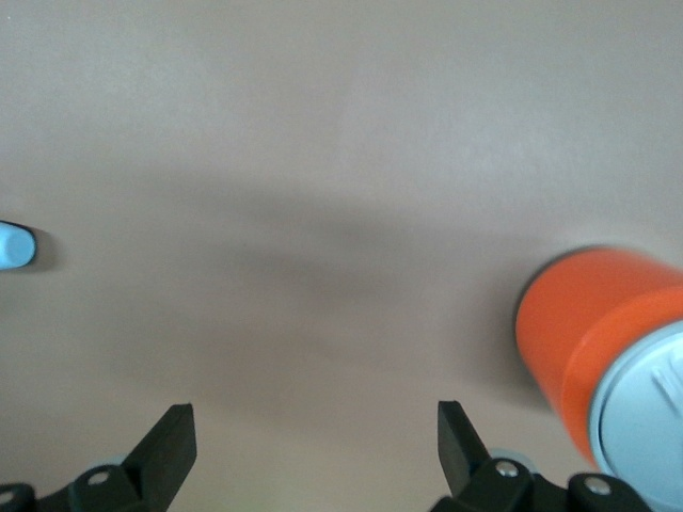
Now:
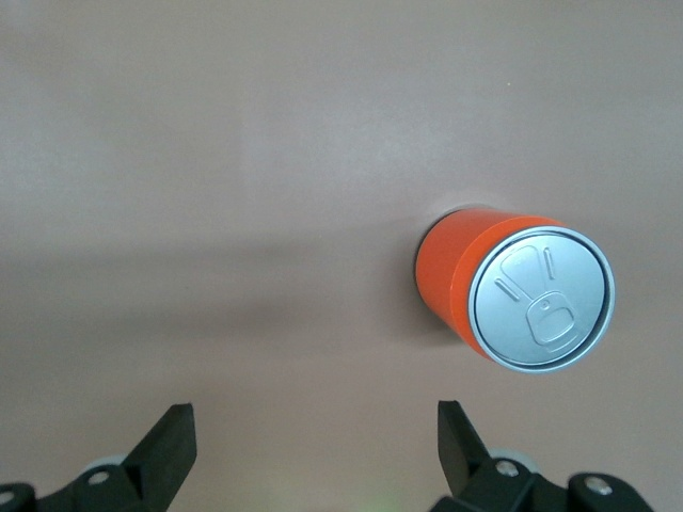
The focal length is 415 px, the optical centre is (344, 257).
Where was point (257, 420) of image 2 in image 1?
[281, 413]
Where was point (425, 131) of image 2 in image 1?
[592, 131]
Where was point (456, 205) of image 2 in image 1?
[602, 239]
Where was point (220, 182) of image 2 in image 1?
[312, 134]
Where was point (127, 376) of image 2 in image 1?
[162, 319]
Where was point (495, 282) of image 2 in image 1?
[653, 377]
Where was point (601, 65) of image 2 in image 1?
out of view
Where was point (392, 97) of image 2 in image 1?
[560, 75]
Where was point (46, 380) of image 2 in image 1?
[87, 297]
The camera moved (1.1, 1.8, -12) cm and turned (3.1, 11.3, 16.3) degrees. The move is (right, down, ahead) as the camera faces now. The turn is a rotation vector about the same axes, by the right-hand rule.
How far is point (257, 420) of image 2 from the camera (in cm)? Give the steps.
In image 1: (281, 413)
Lens distortion: small
With the camera's turn undone = (281, 413) rotated by (-3.1, -11.3, -16.3) degrees = (246, 470)
Disparity in y = 470 - 420 = 50 px
Pixels from centre = 470 - 257 = 213 px
Depth = (focal length × move down - pixels from centre × move ahead) / disparity = (415 × 1.8 - 213 × (-12)) / 50 = (747 - (-2556)) / 50 = 3303 / 50 = 66.1 cm
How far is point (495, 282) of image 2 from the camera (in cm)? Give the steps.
In image 1: (653, 377)
Lens distortion: small
With the camera's turn undone = (653, 377) rotated by (-3.1, -11.3, -16.3) degrees = (565, 314)
Disparity in x = 565 - 495 = 70 px
Pixels from centre = 565 - 344 = 221 px
Depth = (focal length × move right - pixels from centre × move ahead) / disparity = (415 × 1.1 - 221 × (-12)) / 70 = (456.5 - (-2652)) / 70 = 3108.5 / 70 = 44.4 cm
